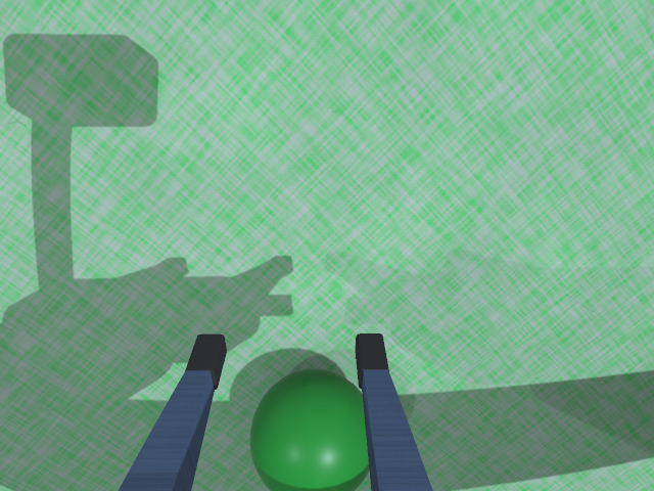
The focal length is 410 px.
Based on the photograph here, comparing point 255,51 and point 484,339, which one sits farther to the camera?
point 484,339

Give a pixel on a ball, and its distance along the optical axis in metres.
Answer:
(311, 434), 0.186 metres

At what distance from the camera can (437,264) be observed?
0.228 metres

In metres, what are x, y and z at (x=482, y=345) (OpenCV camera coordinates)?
(0.094, 0.060, 0.246)

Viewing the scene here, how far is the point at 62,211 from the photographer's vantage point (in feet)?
0.674

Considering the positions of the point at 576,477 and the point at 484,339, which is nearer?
the point at 484,339

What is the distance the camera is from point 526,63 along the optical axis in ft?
0.652

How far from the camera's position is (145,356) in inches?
9.19

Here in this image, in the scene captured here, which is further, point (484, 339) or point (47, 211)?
point (484, 339)

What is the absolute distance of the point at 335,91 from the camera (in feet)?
0.645

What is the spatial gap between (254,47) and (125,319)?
158mm

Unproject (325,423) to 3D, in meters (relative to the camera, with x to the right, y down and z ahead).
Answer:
(-0.001, 0.083, 0.189)

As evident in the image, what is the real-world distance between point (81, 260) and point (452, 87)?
20.9 centimetres

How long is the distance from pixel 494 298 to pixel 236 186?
0.158 m

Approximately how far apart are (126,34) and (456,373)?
9.96 inches

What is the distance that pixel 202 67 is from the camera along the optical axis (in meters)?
0.190

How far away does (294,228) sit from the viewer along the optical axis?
216 mm

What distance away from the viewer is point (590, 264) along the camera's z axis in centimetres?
23.5
